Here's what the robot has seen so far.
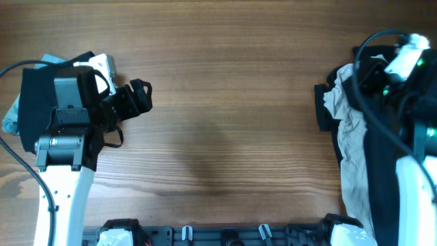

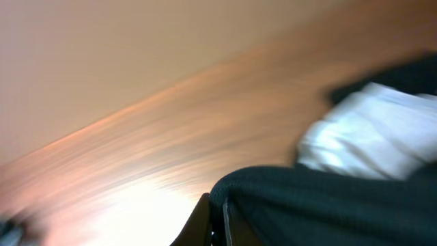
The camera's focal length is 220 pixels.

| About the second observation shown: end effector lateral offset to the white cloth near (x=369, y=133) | 22.9 cm to the right |
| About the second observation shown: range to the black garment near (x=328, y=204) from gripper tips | 28.7 cm |
